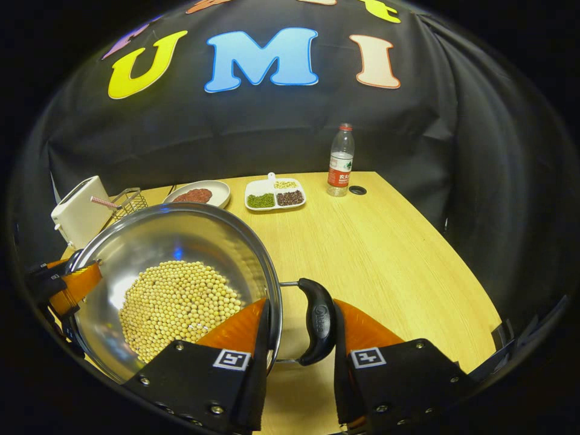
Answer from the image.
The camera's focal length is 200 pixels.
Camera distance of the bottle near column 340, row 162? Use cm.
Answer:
48.4 cm
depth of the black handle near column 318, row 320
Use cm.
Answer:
10.5 cm
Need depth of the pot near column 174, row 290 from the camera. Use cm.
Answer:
19.3 cm
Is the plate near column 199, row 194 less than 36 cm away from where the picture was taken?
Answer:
no
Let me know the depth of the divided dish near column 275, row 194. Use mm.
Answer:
535 mm
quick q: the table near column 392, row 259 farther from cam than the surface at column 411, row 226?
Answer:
no
